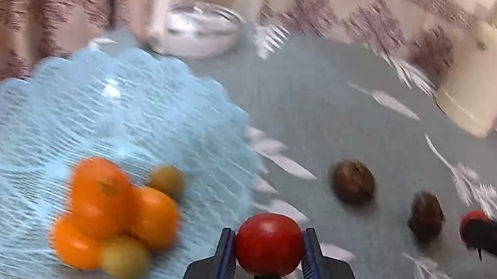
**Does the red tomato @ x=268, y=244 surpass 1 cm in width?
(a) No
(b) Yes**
(b) Yes

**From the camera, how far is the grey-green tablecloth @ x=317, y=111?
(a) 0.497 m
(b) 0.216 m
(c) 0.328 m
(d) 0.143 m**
(c) 0.328 m

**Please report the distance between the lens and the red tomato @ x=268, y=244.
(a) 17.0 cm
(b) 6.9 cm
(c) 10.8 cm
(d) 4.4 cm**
(c) 10.8 cm

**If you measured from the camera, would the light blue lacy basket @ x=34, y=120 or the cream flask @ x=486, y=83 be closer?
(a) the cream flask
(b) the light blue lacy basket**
(b) the light blue lacy basket

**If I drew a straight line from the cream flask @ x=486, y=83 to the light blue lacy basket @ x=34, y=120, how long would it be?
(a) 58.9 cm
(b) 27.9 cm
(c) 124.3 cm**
(a) 58.9 cm

